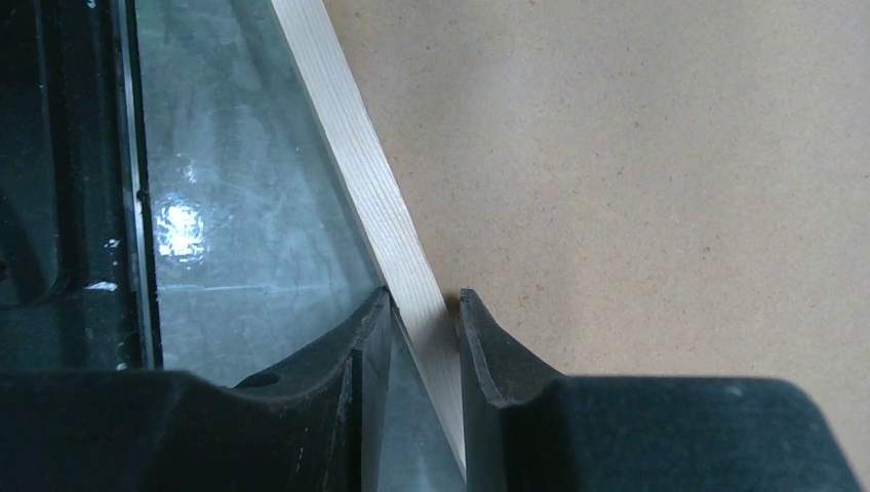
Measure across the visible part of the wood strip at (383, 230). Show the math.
True size ≈ 1.6 cm
Edges: (365, 238), (410, 220)
Size in the image = √((410 - 365)² + (238 - 220)²) = 48 px
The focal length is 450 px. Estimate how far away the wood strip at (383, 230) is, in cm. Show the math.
Depth = focal length × true size / size in the image = 450 × 1.6 / 48 = 15.0 cm
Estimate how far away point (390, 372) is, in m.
0.079
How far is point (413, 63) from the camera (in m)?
0.158
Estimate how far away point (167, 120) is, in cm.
14.0
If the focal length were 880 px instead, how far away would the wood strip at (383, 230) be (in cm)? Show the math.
Depth = focal length × true size / size in the image = 880 × 1.6 / 48 = 29.3 cm
